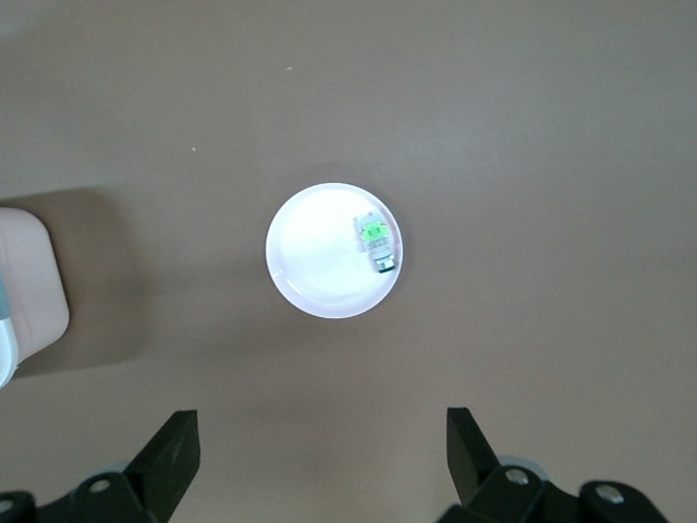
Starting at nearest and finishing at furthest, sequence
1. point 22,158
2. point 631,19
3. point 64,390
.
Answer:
point 631,19 → point 22,158 → point 64,390

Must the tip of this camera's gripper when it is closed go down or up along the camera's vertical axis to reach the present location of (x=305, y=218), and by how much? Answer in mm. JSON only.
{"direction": "up", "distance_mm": 121}

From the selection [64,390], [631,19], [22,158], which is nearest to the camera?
[631,19]

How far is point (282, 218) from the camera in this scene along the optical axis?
1.873 ft

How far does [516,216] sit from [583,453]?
37.2 centimetres

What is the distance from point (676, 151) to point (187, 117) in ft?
2.148

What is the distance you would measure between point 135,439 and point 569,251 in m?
0.693

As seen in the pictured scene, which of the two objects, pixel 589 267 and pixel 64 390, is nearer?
pixel 589 267

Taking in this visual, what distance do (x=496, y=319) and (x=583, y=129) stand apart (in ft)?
0.920

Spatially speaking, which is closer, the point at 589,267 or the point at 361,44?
the point at 361,44

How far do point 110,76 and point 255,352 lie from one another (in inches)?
16.69

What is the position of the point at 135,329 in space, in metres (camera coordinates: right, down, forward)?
(-0.313, 0.097, 0.610)

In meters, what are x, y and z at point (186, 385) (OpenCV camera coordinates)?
(-0.243, 0.180, 0.621)

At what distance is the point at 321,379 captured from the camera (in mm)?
615

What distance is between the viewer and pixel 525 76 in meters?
0.546

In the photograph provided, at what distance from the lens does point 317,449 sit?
63.2cm

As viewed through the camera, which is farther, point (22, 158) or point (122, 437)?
point (122, 437)

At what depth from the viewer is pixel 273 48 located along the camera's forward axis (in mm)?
548

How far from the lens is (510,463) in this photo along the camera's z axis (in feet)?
2.061

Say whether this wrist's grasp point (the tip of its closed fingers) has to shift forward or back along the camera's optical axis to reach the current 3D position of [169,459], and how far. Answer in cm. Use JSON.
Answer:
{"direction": "back", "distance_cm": 3.9}

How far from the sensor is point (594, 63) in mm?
541

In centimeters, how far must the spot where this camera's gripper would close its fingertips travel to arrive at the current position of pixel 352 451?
51.8

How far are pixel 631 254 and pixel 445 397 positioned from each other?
32.6cm

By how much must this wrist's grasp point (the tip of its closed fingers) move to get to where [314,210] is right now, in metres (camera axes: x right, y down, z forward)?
(-0.039, -0.131, 0.412)

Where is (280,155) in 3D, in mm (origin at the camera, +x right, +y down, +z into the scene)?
(-95, -146, 569)

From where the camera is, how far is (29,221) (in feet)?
1.817

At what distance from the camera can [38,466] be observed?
2.121 feet
